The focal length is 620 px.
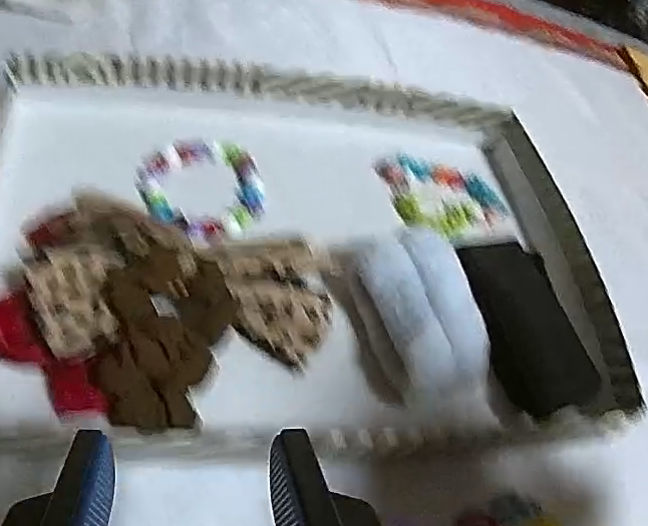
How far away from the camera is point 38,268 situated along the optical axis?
23.5 centimetres

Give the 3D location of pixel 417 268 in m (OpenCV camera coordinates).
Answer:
(0.044, 0.002, 0.287)

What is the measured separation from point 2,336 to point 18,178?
0.105m

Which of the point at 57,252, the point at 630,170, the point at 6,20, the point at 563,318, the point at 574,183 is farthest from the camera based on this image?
the point at 630,170

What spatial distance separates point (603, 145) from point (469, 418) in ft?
1.099

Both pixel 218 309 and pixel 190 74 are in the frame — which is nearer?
pixel 218 309

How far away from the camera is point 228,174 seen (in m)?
0.342

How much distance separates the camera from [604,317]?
1.050 feet

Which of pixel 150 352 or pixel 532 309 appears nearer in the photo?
pixel 150 352

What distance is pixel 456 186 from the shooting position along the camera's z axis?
393mm

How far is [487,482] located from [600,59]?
1.815 ft

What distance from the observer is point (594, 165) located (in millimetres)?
481

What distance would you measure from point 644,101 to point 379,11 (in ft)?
1.053

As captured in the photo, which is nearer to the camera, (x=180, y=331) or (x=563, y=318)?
(x=180, y=331)

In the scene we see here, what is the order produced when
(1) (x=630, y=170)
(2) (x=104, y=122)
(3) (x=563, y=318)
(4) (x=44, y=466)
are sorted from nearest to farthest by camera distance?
(4) (x=44, y=466)
(3) (x=563, y=318)
(2) (x=104, y=122)
(1) (x=630, y=170)

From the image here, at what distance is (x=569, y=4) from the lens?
0.960 metres

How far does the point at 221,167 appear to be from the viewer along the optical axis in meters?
0.345

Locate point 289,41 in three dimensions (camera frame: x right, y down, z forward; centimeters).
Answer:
(-2.2, -17.2, 45.9)

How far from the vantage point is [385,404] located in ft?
0.925

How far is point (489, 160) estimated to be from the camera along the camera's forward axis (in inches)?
16.73

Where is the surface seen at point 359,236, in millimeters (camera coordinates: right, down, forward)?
(20, -14, 342)

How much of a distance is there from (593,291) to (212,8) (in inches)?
13.79

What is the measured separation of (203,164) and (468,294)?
163 mm
